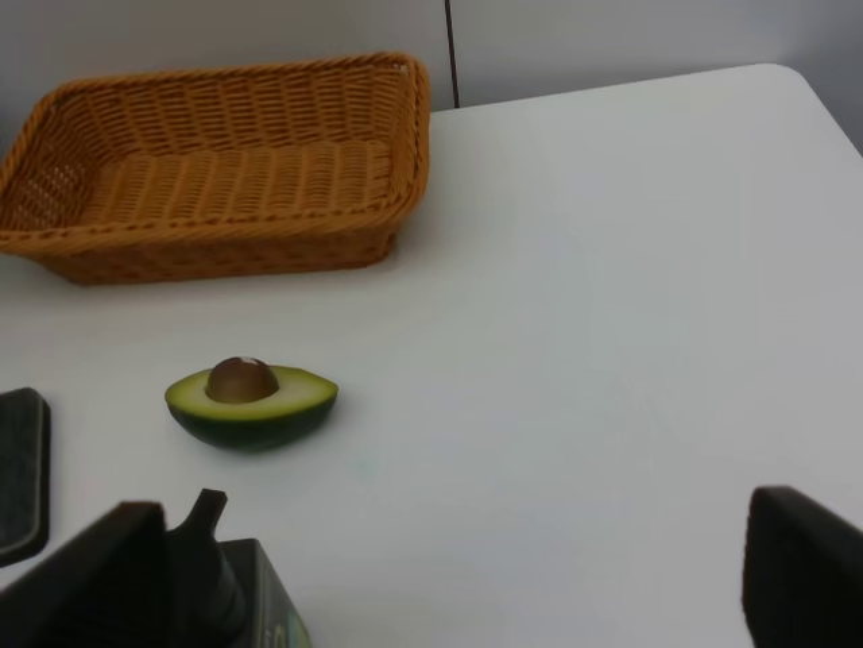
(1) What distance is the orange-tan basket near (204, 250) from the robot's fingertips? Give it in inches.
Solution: 17.0 inches
